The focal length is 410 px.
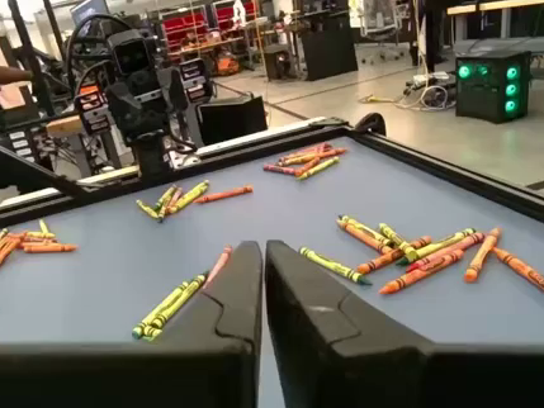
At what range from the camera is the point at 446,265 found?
1.271 feet

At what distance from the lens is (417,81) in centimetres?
398.6

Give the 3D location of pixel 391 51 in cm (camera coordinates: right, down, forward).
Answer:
(141.1, -183.3, 511.6)

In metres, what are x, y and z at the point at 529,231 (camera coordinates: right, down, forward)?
(0.240, 0.025, 0.418)

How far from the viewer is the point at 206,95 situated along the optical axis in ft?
1.905

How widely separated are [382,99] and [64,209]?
3.910 metres

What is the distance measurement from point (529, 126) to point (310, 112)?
1.709m

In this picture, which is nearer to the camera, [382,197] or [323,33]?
[382,197]

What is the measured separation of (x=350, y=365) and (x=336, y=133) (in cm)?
76.5

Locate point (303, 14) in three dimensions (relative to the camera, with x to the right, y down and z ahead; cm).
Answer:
(37.0, -227.3, 499.0)

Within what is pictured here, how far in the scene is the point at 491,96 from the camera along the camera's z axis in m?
3.267

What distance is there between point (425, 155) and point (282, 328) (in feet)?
1.851

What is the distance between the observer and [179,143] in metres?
0.773

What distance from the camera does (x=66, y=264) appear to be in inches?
20.16

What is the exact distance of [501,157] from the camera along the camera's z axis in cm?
266.3

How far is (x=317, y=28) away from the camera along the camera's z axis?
199.26 inches

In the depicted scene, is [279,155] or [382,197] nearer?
[382,197]

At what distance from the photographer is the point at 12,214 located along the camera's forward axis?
0.679 m

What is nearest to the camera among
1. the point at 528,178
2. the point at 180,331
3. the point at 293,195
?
the point at 180,331

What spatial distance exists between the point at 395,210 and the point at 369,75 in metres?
4.980

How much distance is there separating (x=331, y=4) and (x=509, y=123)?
2.760 m

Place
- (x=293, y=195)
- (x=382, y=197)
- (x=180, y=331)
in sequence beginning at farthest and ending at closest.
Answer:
(x=293, y=195)
(x=382, y=197)
(x=180, y=331)
